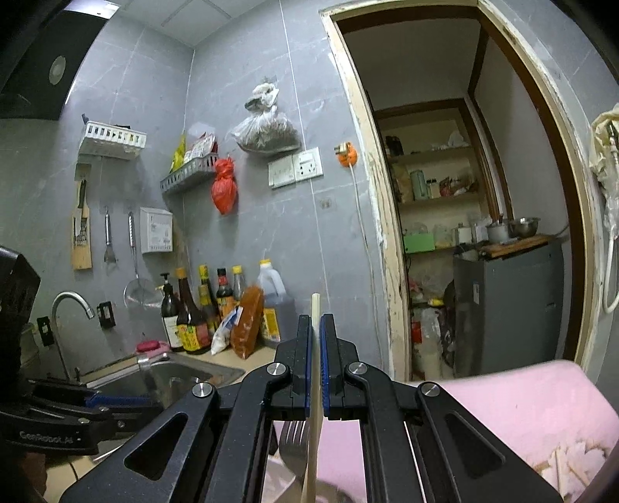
quick q: the fork at x=294, y=445 farther from cam than the doorway at x=464, y=193? Answer yes or no. Answer: no
quick q: the spot at pixel x=470, y=159 farther from cam than the spot at pixel x=112, y=266? Answer yes or no. Answer: yes
quick q: the spot at pixel x=264, y=124 farther from cam than the spot at pixel x=407, y=82? Answer yes or no. Answer: no
